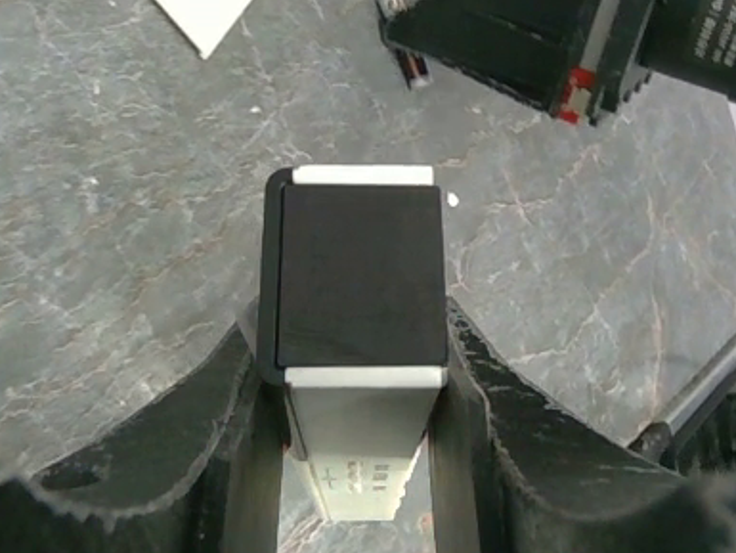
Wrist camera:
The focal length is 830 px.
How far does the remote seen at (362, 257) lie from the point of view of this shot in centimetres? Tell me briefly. It's 10.1 cm away.
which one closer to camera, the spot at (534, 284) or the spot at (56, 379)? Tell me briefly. The spot at (56, 379), it seems.
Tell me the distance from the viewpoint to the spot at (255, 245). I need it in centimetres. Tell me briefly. The spot at (255, 245) sits about 26.8 cm away.
